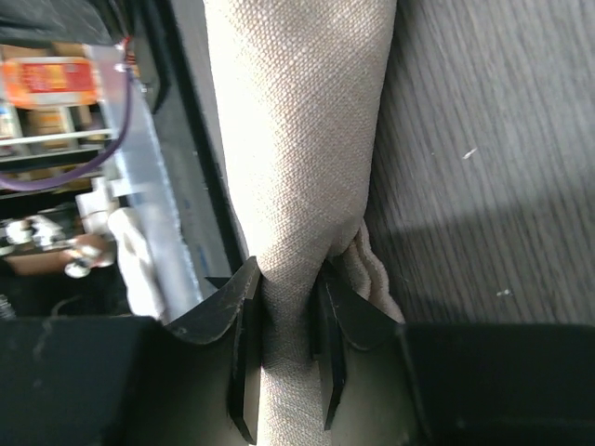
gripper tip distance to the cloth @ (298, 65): 83 mm
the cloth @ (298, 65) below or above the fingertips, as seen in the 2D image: above
